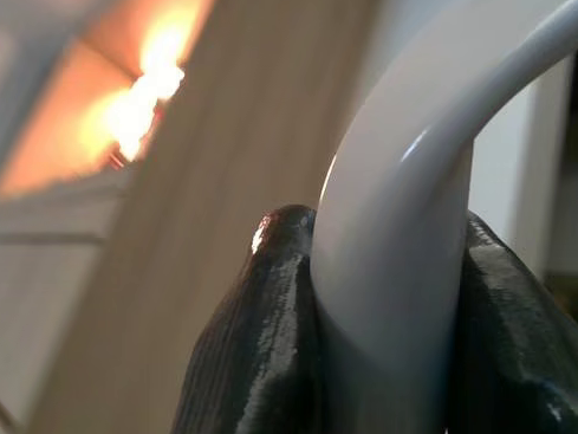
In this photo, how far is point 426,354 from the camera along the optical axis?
2.53 inches

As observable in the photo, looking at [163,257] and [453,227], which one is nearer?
[453,227]

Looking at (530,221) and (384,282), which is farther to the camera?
(530,221)

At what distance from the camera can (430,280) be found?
0.06 meters

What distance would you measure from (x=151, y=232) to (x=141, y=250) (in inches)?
1.44

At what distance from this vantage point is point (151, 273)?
84.8 centimetres

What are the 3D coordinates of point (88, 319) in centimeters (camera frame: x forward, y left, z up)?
(78.8, 33.6, -17.2)

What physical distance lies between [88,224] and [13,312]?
0.26 m

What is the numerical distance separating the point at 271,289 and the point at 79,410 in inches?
33.54

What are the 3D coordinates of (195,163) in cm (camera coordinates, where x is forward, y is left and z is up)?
(90.6, 17.9, 10.4)

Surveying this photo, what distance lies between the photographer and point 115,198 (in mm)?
822

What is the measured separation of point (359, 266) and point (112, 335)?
2.740ft

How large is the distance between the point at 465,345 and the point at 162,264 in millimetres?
840

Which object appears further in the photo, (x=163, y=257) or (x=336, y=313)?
(x=163, y=257)

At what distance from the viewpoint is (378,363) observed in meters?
0.06

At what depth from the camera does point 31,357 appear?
0.78 m

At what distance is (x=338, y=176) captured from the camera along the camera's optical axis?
6.6 centimetres

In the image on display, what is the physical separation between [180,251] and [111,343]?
0.649ft

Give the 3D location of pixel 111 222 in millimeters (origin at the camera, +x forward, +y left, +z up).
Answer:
(803, 302, -9)

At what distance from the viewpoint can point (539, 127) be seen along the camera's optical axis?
0.84 metres

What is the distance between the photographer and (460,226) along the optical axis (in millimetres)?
63
